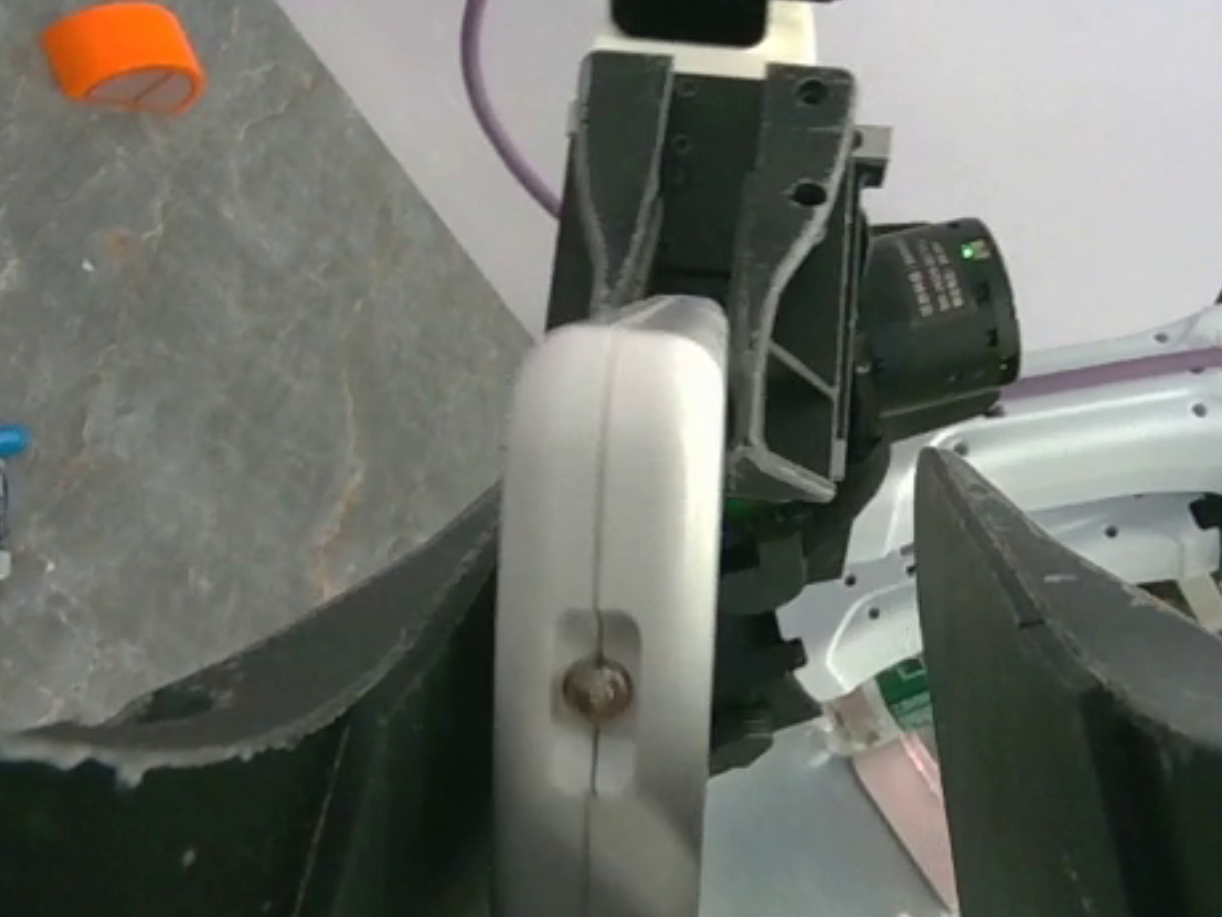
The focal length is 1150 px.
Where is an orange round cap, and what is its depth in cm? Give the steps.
Position in the image: (115, 49)
Endpoints: (123, 3), (123, 107)
Span in pixels = 107 - 3 = 104 px
True span ≈ 4.5 cm
Depth = focal length × true span / span in pixels = 1150 × 4.5 / 104 = 49.8 cm
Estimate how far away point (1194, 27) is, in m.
0.707
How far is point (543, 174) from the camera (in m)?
0.764
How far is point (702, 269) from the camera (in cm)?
26.7
